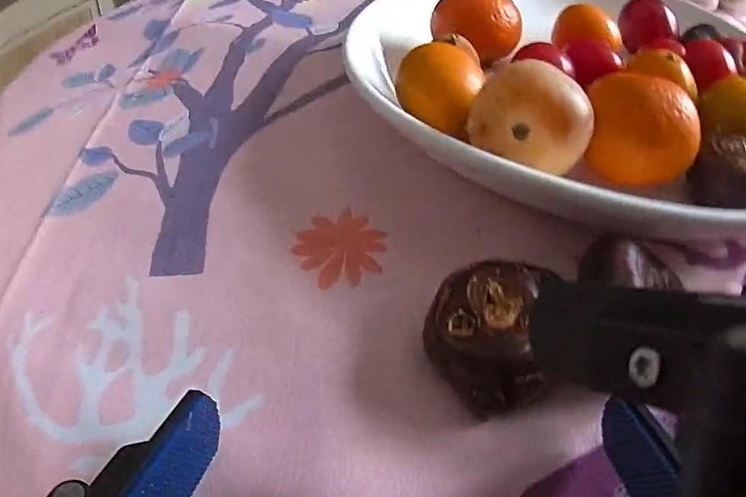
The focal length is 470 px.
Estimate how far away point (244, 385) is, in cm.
13.0
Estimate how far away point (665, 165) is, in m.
0.140
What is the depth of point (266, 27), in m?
0.292
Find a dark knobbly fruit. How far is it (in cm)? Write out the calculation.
Pixel: (477, 342)
Opposite edges: (484, 419), (493, 260)
Apparent size = √((493 - 484)² + (419 - 260)²) = 159 px
Actual size ≈ 4.3 cm
Depth = focal length · actual size / apparent size = 470 · 4.3 / 159 = 12.7 cm
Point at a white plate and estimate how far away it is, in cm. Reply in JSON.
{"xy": [392, 24], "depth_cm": 22.8}
